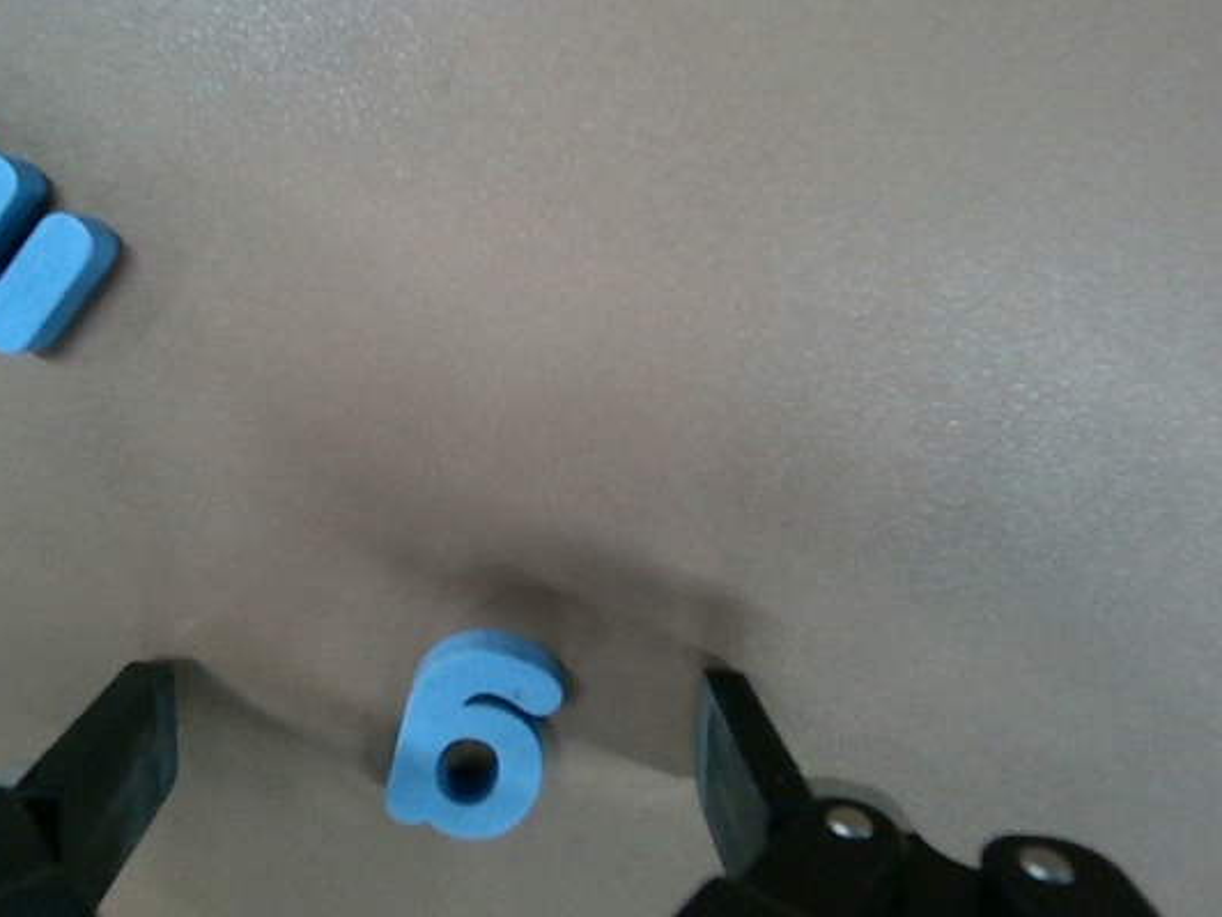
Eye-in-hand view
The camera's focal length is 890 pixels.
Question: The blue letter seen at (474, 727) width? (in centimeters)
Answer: Roughly 2.2 centimeters.

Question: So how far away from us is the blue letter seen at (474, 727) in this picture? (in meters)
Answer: Roughly 0.140 meters.

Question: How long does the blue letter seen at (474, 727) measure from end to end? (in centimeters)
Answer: Roughly 3.4 centimeters.

